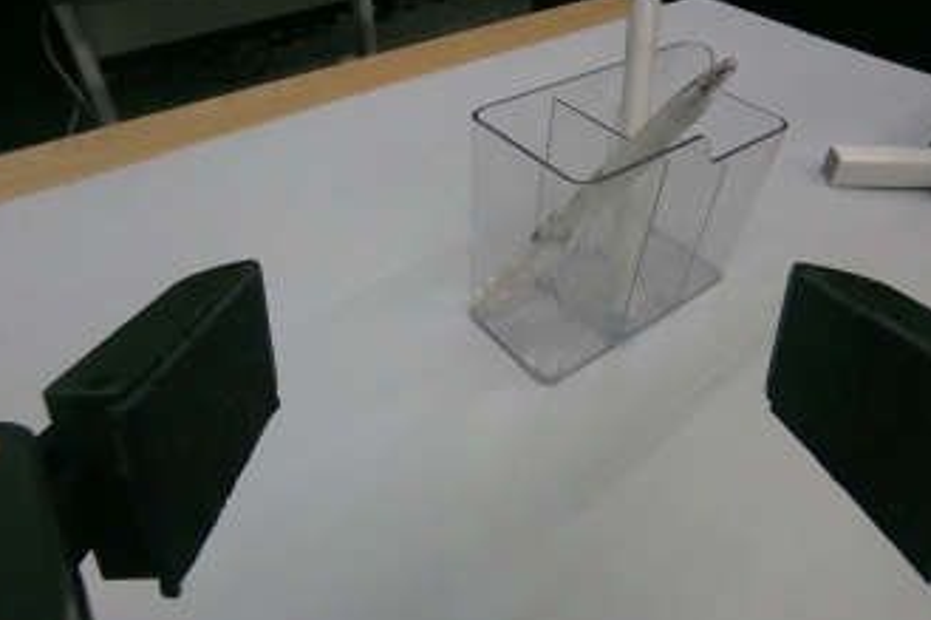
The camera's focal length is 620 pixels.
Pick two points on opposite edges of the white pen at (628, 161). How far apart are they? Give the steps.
Actual span ≈ 13.8 cm
Edge pixels: (484, 316), (724, 60)
Apparent span = √((724 − 484)² + (316 − 60)²) = 351 px
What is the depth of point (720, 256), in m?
0.295
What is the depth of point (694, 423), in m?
0.255
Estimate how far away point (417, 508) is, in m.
0.225
